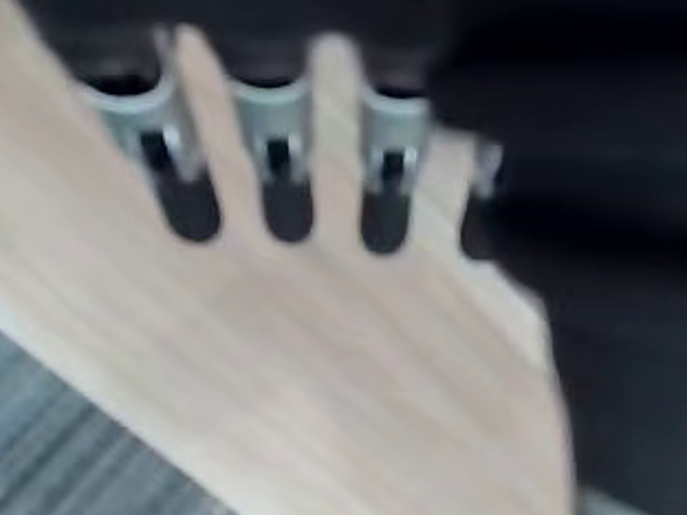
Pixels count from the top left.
Q1. the depth at point [58, 364]? A rough figure will do. Don't use digits.
A1. five hundred fifty-six millimetres

Q2. At what distance from the camera does point [635, 179] appear? A rough figure will do. Don't use digits.
A2. thirty-six millimetres

Q3. Depth to point [53, 467], please. A rough figure will do. Don't use digits.
A3. five hundred forty-seven millimetres

Q4. How far does point [646, 487] lie from the point of view of this shot? A rough figure will do. Don't use digits.
A4. thirty-six millimetres

Q5. What's the range from the camera to point [205, 183]? A rough figure will do. Don't use digits.
A5. one hundred forty-two millimetres

Q6. is point [564, 95] more distant from the lens than point [188, 406]
A6. nope

Q7. What's the straight distance from point [53, 467] over to point [205, 183]? A rough figure will do. Don't use digits.
A7. four hundred ninety-five millimetres

Q8. What's the length of the vector from point [564, 95] to point [188, 406]? A rough figure will do. Don't use digits.
A8. five hundred forty-six millimetres

